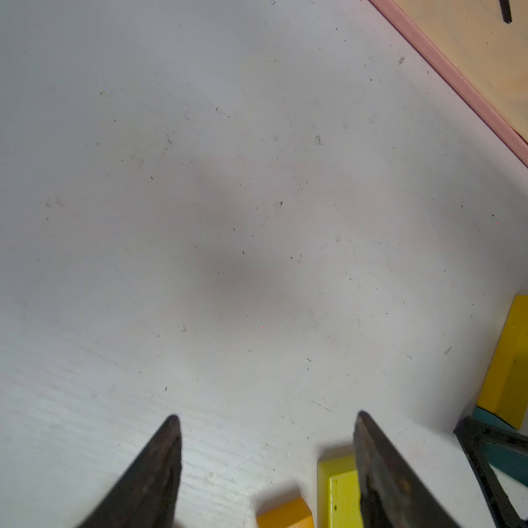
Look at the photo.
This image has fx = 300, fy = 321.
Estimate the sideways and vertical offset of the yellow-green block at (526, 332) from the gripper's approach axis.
You'd move 195 mm to the right and 57 mm down.

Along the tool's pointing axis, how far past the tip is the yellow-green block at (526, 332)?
111 mm forward.

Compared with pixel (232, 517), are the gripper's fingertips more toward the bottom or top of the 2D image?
The gripper's fingertips are closer to the top edge than pixel (232, 517).

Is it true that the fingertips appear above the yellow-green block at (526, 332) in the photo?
No.

